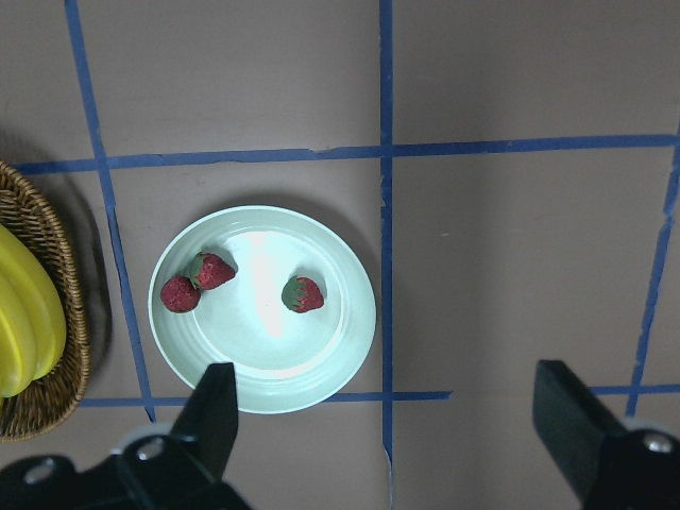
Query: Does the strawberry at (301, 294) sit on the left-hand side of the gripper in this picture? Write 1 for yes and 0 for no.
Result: 1
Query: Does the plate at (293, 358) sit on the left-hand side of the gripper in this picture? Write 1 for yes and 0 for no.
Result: 1
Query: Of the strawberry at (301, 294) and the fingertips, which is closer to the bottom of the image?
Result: the fingertips
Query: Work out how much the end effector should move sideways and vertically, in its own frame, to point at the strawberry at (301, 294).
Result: 56 millimeters to the left and 48 millimeters down
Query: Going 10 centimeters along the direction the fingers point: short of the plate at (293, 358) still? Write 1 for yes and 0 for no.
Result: 1
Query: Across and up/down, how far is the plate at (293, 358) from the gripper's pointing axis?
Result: 69 millimeters to the left and 121 millimeters down
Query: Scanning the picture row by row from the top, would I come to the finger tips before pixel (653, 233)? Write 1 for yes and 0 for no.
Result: 0
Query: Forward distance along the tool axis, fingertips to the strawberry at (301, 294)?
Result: 250 millimeters
